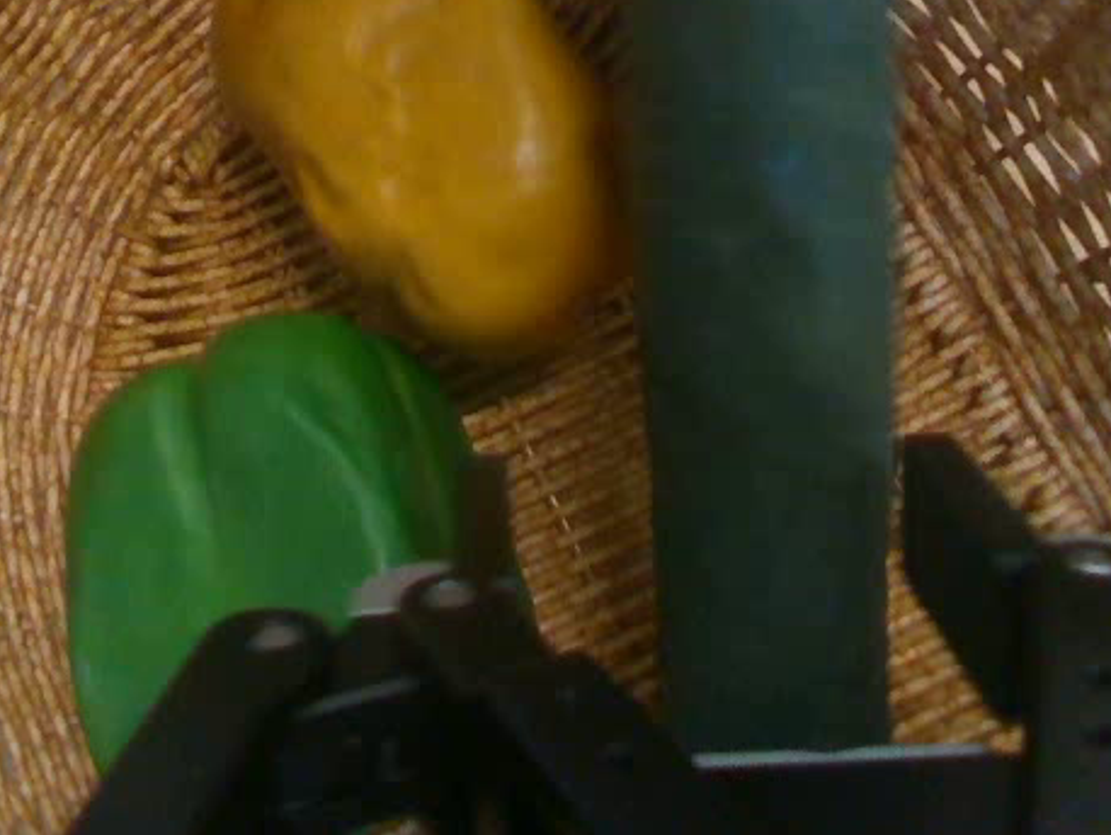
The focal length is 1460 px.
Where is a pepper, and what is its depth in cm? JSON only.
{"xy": [263, 472], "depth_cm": 22.5}
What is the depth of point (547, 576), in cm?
27.9
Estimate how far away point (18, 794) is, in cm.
25.8
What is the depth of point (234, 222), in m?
0.30
